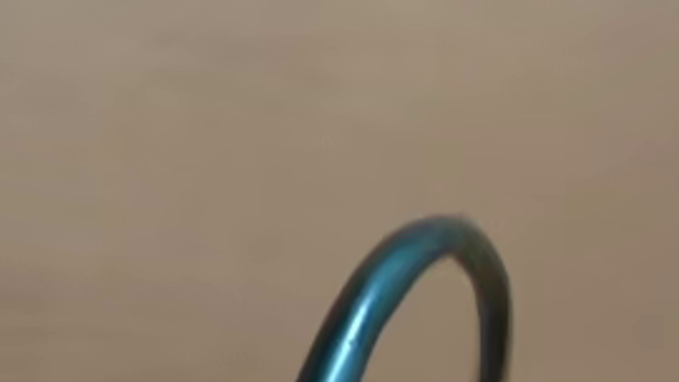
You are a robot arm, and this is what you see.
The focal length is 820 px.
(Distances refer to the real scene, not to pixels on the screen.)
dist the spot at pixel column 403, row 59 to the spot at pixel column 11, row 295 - 29.0 centimeters
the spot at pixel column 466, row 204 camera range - 60.9 centimeters
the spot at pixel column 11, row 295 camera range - 50.7 centimeters
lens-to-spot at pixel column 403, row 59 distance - 51.5 centimeters
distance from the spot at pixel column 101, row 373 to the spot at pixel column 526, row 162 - 34.3 centimeters
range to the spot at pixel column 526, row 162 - 60.5 centimeters
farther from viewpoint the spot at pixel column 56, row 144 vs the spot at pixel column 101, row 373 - The spot at pixel column 101, row 373
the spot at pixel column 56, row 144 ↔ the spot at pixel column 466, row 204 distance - 29.6 centimeters
